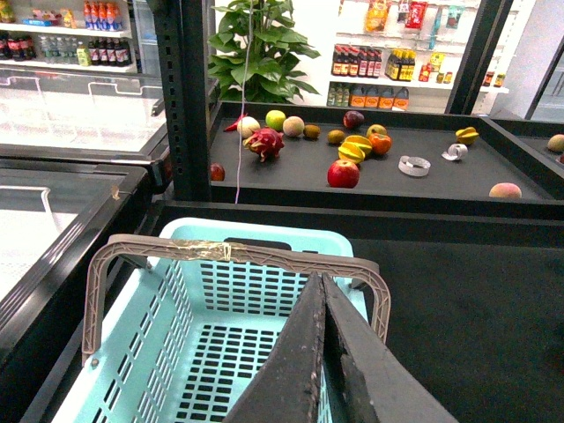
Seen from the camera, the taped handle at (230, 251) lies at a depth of 32 cm.
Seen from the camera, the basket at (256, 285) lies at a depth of 62 cm.
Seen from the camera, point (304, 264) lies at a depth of 33 cm.
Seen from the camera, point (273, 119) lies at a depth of 142 cm.
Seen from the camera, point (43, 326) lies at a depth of 44 cm.
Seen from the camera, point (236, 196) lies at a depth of 85 cm.
